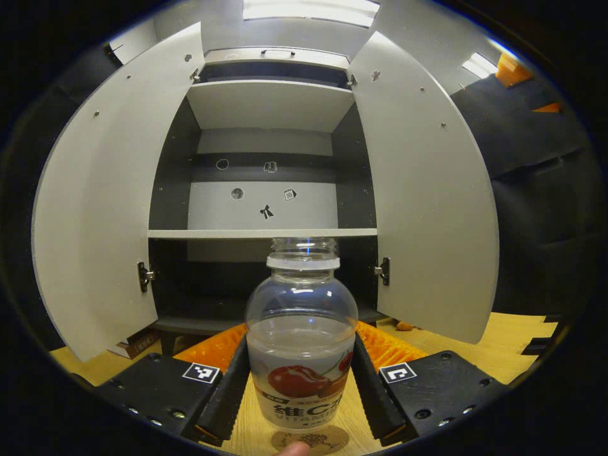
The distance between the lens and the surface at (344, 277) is 55.3 cm.
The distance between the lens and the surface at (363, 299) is 43.7 cm.
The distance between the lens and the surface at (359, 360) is 8.8 cm.
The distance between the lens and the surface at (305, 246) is 10.2 cm.
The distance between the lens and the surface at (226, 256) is 55.5 cm.
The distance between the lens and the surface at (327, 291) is 9.7 cm.
